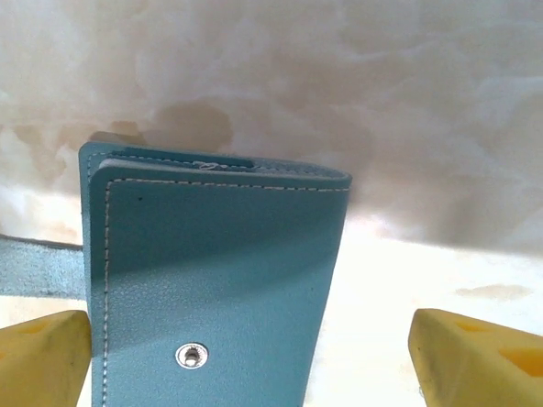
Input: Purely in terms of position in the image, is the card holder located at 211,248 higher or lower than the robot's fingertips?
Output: Higher.
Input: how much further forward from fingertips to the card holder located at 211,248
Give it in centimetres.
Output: 0.9 cm.
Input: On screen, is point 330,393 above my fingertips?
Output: No.
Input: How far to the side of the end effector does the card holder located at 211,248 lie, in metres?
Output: Left by 0.011 m.
